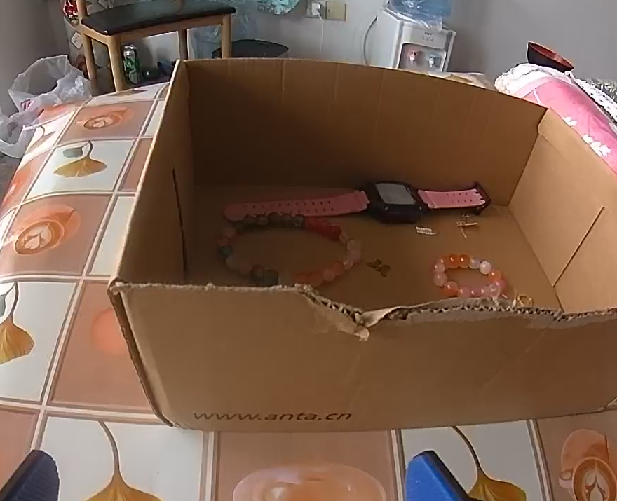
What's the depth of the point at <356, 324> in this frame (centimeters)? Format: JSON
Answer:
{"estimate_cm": 14}
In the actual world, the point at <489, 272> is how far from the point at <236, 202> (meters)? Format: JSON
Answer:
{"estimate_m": 0.20}
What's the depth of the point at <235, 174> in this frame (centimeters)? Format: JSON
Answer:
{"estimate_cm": 34}
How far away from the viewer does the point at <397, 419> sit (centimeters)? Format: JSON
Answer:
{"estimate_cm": 21}
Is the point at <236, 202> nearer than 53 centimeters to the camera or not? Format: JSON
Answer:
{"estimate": true}
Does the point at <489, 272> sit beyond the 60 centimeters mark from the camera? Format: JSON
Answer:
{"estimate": false}
